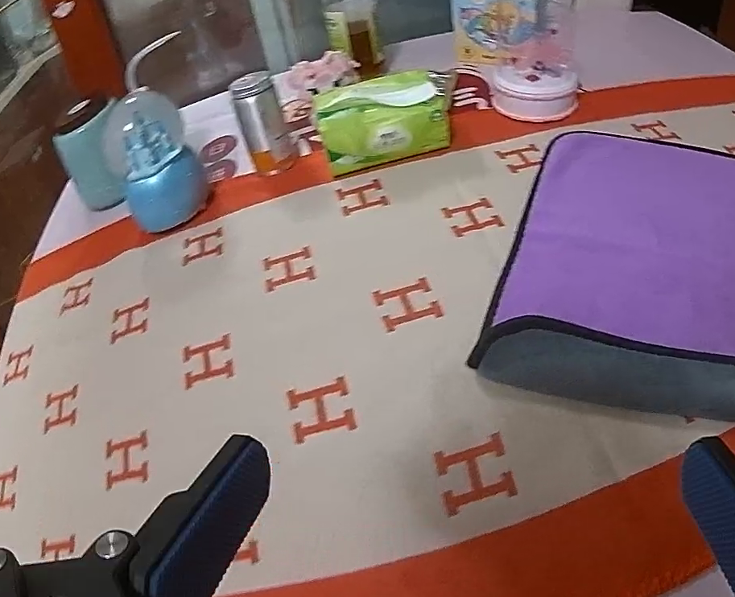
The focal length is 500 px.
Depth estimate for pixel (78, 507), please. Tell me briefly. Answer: Approximately 0.339 m.
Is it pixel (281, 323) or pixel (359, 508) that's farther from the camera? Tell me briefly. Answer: Looks like pixel (281, 323).
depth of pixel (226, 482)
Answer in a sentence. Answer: It's about 0.098 m away.
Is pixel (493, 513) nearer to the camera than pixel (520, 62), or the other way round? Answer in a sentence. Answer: Pixel (493, 513) is closer.
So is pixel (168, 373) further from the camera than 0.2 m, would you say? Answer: Yes
